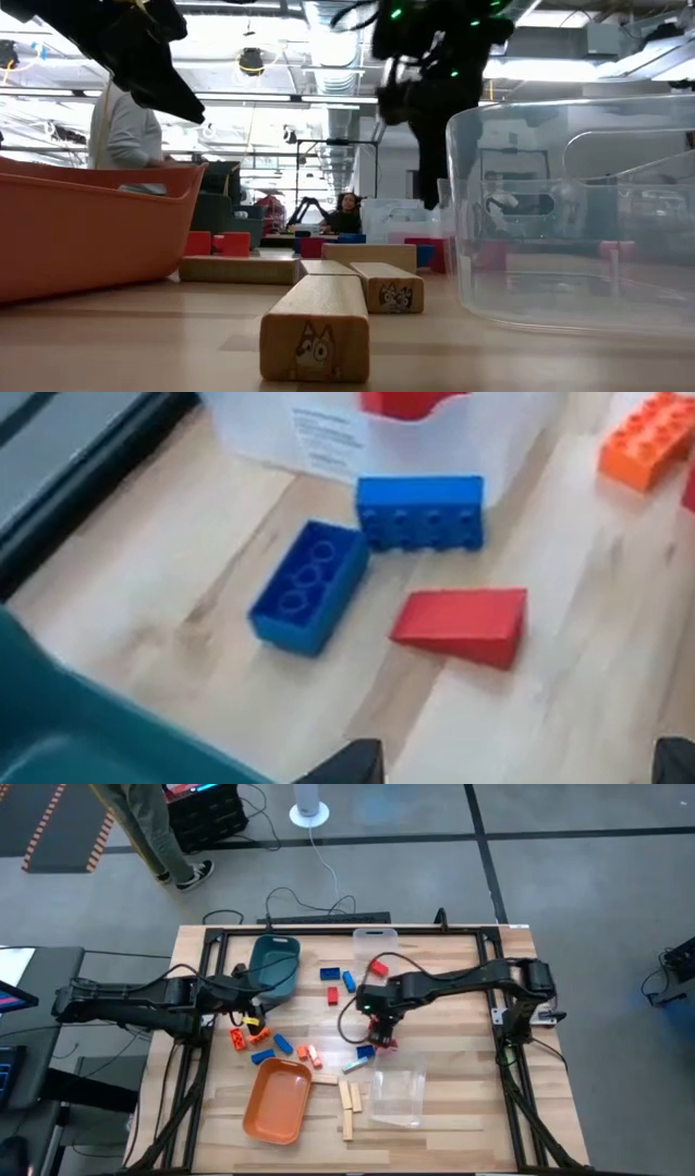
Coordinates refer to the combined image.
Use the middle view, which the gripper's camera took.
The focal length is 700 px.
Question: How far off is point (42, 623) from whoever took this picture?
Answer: 379 mm.

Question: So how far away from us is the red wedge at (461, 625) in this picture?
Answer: 317 mm.

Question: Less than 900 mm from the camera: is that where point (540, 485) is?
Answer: Yes.

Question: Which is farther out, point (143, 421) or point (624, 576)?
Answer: Point (143, 421).

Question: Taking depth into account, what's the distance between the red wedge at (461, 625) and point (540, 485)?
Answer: 118 mm.

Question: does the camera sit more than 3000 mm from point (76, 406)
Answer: No.

